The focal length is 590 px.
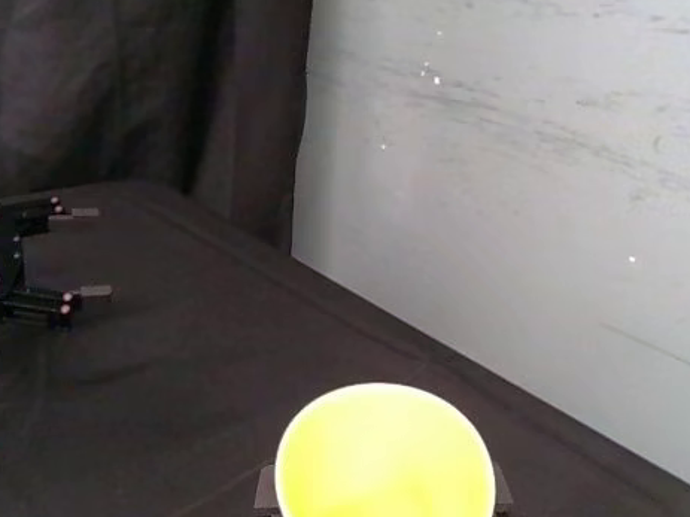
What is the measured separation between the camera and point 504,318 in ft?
2.619

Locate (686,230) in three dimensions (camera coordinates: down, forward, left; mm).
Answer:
(-29, 604, -351)

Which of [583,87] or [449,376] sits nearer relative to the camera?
[449,376]

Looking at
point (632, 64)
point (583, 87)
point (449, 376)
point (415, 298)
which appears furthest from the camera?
point (415, 298)

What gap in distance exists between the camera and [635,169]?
631mm

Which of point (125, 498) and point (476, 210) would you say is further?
point (476, 210)

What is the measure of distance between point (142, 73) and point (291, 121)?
219 mm

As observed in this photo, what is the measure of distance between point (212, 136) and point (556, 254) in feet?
1.723

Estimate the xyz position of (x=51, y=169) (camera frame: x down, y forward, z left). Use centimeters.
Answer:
(-12.1, 80.1, 39.8)

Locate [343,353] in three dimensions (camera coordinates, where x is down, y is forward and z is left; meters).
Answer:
(0.084, 0.512, 0.001)

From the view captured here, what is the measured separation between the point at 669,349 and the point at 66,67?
2.616 ft

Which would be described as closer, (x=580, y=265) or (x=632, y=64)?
(x=632, y=64)

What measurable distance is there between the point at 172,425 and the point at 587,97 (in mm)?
546

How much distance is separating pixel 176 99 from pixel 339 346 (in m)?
0.501

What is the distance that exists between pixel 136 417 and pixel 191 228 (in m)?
0.352

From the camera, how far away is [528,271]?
0.756m

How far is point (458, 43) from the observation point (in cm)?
76.5

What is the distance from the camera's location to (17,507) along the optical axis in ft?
1.103

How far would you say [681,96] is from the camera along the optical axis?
1.919 feet

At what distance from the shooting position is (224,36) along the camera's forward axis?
84.2cm

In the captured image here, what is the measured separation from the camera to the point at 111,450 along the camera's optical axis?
1.260 ft

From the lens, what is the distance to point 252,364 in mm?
485

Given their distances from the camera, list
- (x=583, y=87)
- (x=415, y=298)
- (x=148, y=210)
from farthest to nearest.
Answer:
(x=415, y=298)
(x=148, y=210)
(x=583, y=87)
